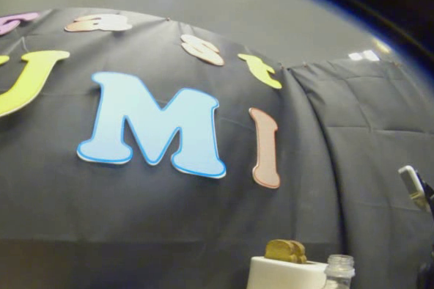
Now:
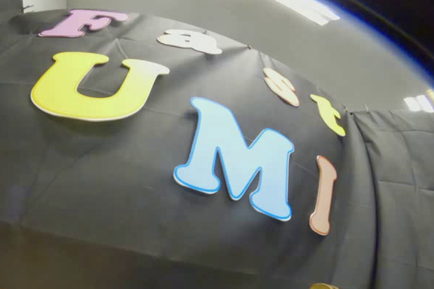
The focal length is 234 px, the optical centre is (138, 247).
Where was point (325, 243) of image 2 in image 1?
[278, 197]
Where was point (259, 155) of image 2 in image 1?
[175, 115]
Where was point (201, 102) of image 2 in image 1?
[103, 75]
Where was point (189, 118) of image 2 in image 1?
[92, 94]
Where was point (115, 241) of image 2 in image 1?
[30, 233]
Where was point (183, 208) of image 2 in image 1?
[95, 185]
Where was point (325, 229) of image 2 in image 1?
[274, 182]
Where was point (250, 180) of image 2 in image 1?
[168, 141]
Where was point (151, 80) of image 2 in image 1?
[49, 66]
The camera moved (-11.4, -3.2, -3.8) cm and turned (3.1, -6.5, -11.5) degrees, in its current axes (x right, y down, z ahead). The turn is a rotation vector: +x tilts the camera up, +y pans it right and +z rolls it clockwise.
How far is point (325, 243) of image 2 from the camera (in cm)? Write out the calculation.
In image 1: (278, 197)
Lens distortion: too large to triangulate
Depth ≈ 59.4 cm
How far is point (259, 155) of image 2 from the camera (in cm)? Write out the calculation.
In image 1: (175, 115)
Lens distortion: too large to triangulate
Depth ≈ 55.5 cm
